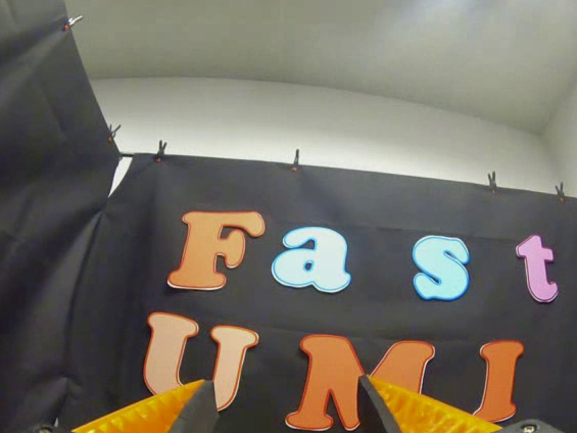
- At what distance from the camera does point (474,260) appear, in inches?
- Approximately 27.1 in
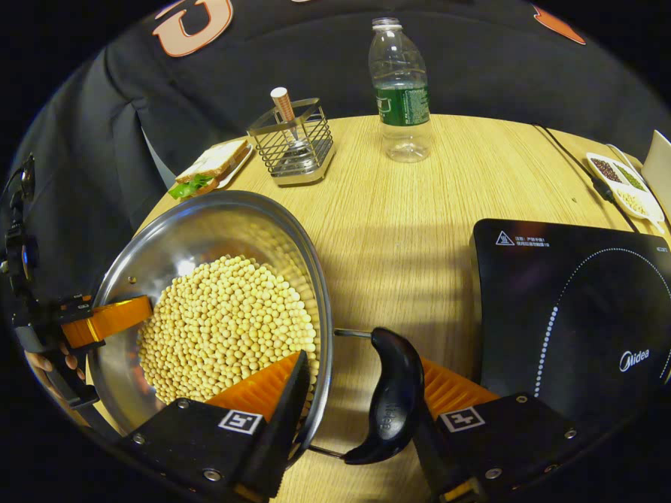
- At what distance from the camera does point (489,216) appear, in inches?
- Approximately 7.9 in
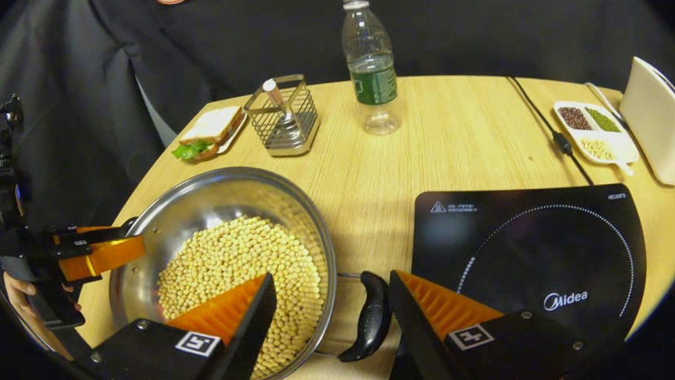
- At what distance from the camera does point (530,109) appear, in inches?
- Approximately 13.4 in
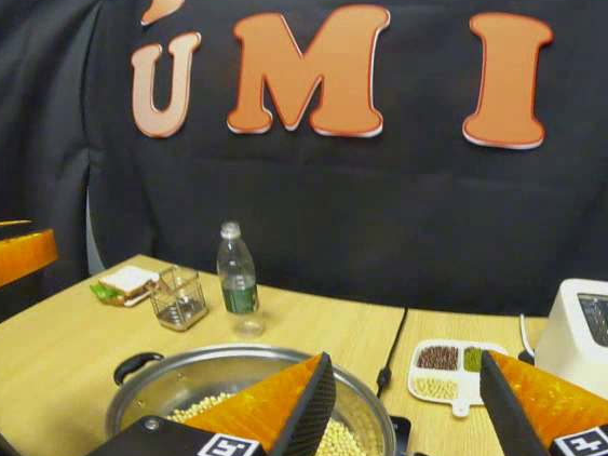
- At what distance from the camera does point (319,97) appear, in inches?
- Approximately 22.6 in
